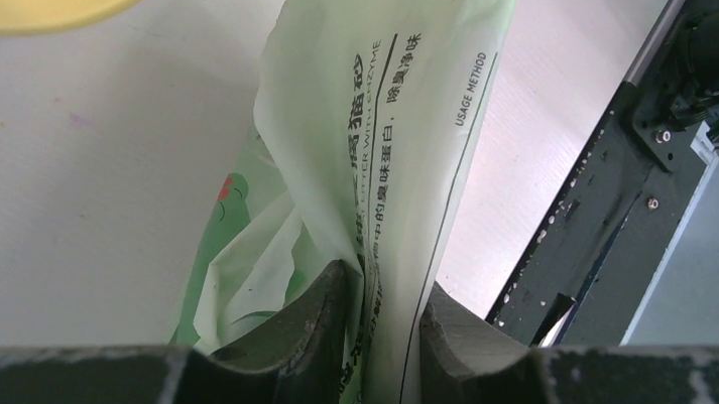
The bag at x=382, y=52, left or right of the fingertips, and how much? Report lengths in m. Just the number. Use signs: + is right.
0.002
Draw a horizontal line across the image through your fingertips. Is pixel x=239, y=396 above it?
no
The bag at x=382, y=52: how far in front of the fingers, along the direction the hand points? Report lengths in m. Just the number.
0.028
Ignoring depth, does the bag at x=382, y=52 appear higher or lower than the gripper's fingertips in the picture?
higher
